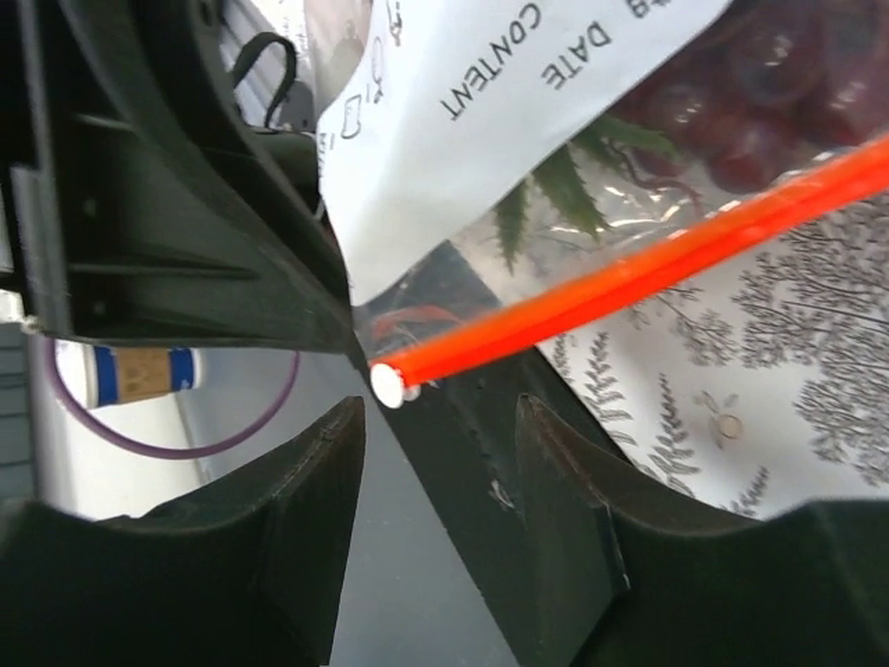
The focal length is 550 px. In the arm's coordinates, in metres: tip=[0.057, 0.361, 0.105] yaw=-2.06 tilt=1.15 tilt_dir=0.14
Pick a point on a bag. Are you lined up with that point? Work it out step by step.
Bag: at (459, 135)
Spot straight below the gripper: (634, 385)
Offset right in the picture ≈ 0.029 m (measured parallel to the ground, though from here the point appears left of the landing spot)
Offset up in the picture ≈ 0.063 m
Picture right, in the arm's axes = (cos(yaw), sin(yaw)) = (cos(-2.06), sin(-2.06)) = (-0.470, -0.883)
Picture up, in the arm's axes = (-sin(yaw), cos(yaw)) = (0.883, -0.470)
Move = offset right × picture right + offset up × picture up = 0.029 × (-0.470, -0.883) + 0.063 × (0.883, -0.470) = (0.042, -0.055) m
New position = tip + move = (0.057, 0.361) + (0.042, -0.055) = (0.099, 0.306) m
Length of the move = √(0.042² + (-0.055)²) = 0.069 m
Lined up (within 0.02 m)? 0.069 ≥ 0.02, so no
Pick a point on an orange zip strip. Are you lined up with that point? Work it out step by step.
Orange zip strip: at (853, 177)
Spot straight below the gripper: (634, 385)
Offset right in the picture ≈ 0.076 m
Offset up in the picture ≈ 0.057 m
Picture right, in the arm's axes = (cos(yaw), sin(yaw)) = (cos(-2.06), sin(-2.06)) = (-0.470, -0.883)
Picture up, in the arm's axes = (-sin(yaw), cos(yaw)) = (0.883, -0.470)
Move = offset right × picture right + offset up × picture up = 0.076 × (-0.470, -0.883) + 0.057 × (0.883, -0.470) = (0.015, -0.094) m
New position = tip + move = (0.057, 0.361) + (0.015, -0.094) = (0.072, 0.267) m
Length of the move = √(0.015² + (-0.094)²) = 0.095 m
Lined up (within 0.02 m)? 0.095 ≥ 0.02, so no
